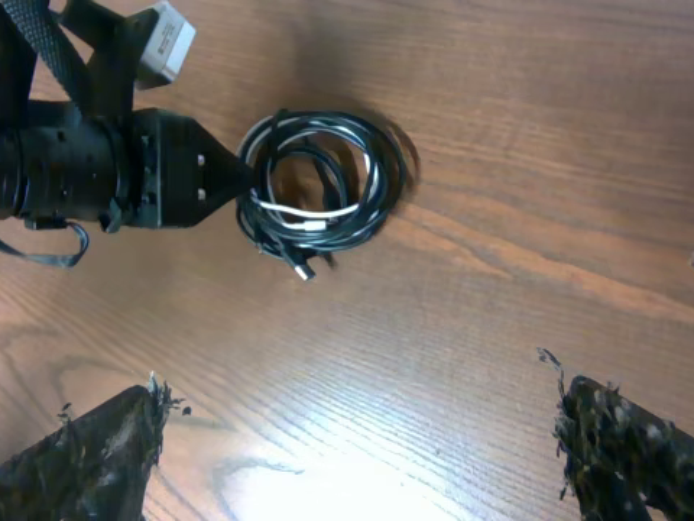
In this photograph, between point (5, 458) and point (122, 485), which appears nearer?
point (122, 485)

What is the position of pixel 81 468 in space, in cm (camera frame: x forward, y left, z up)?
(7.1, 4.1, -3.2)

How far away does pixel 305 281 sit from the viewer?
1.247 feet

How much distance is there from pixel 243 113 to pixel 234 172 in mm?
132

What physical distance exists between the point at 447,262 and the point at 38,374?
0.419 meters

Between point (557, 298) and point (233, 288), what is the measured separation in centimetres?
25.4

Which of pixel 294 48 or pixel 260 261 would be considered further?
pixel 294 48

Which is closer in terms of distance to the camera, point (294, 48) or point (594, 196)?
point (594, 196)

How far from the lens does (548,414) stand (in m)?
0.301

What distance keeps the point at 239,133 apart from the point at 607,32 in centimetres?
30.5

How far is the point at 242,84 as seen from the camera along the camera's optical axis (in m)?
0.439

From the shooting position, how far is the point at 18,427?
465 millimetres

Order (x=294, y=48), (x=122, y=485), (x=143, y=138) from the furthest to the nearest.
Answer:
(x=294, y=48), (x=143, y=138), (x=122, y=485)

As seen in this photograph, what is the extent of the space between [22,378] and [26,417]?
40mm

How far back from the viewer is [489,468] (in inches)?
12.12

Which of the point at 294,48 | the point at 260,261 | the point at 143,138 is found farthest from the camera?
the point at 294,48

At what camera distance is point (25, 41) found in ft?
0.658

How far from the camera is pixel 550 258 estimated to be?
0.317 m

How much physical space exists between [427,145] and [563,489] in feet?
0.832

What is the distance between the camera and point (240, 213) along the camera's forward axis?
38.0cm

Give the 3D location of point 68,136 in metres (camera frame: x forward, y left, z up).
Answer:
(0.238, 0.142, 0.063)

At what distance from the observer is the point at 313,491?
348mm

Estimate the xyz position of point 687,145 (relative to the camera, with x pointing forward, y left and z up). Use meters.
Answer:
(0.300, -0.220, 0.074)
